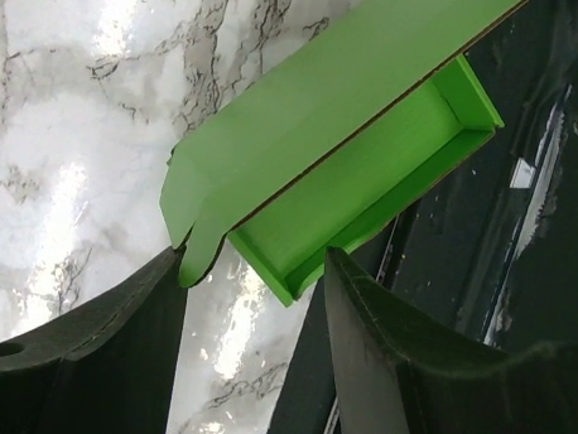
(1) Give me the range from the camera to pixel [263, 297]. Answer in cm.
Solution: Maybe 23.9 centimeters.
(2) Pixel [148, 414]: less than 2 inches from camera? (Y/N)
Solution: N
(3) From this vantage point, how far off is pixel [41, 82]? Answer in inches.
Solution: 7.9 inches from the camera.
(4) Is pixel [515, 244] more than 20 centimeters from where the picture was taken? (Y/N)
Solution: Y
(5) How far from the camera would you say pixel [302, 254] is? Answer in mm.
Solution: Depth: 231 millimeters.
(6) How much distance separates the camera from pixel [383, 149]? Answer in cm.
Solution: 22.7 centimeters from the camera.
